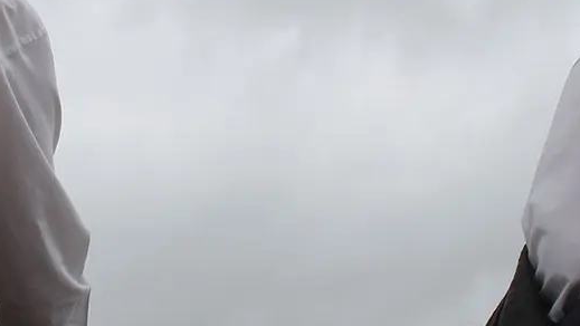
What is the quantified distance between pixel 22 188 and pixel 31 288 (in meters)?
0.20

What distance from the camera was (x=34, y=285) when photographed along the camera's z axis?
269 centimetres

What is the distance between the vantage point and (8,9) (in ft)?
8.89

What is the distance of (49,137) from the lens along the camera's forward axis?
9.16 ft

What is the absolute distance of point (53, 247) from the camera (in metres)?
2.71

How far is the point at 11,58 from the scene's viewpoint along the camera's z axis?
8.79 ft

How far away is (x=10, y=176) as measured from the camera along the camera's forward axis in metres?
2.66

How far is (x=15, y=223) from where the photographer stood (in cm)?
267

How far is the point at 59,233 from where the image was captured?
8.94ft

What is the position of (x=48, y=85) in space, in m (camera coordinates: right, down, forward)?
(-0.48, -0.15, 2.78)

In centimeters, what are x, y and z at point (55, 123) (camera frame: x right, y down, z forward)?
(-47, -8, 283)

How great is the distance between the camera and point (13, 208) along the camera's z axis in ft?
8.73

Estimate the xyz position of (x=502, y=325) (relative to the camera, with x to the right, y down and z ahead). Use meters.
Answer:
(0.41, 0.32, 2.78)
